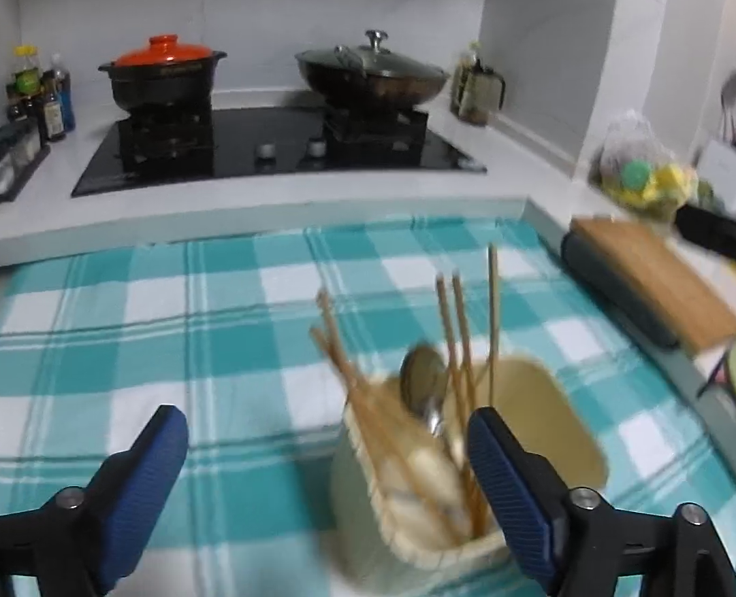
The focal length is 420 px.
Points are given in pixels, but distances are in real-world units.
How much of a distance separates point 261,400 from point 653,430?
1.502 feet

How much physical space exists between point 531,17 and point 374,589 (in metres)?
1.176

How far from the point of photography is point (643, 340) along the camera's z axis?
1.676 feet

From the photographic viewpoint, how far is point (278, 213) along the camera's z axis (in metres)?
0.583

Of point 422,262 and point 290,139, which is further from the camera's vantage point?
point 290,139

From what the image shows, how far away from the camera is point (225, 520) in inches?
11.23

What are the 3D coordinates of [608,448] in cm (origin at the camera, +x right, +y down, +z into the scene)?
(26.7, 16.1, 38.6)

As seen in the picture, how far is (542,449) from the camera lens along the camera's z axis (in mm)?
296

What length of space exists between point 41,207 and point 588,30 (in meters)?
1.117

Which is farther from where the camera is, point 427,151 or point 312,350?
point 427,151

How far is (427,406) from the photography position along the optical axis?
0.264m

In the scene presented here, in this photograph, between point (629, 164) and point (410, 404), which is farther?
point (629, 164)

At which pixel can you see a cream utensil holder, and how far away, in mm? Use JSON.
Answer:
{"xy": [553, 429], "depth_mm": 286}

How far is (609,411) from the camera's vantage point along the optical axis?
426 mm

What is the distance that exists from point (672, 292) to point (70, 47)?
4.359ft

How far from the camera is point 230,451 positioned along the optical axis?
33.6 centimetres

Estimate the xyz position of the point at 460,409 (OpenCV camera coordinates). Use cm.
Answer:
(6.8, 8.0, 29.2)

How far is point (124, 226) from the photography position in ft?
1.650

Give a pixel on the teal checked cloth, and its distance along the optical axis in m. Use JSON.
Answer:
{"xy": [206, 340], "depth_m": 0.427}
